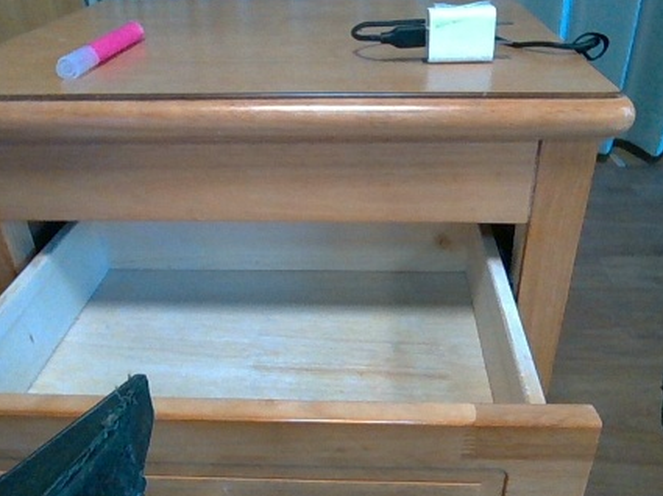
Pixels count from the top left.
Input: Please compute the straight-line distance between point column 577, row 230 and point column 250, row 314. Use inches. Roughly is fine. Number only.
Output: 10
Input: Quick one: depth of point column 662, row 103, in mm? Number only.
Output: 1380
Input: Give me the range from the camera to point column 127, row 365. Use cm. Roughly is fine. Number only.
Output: 47
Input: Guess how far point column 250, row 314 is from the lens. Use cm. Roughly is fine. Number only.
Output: 52
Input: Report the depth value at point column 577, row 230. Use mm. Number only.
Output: 416
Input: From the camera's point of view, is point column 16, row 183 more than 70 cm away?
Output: No.
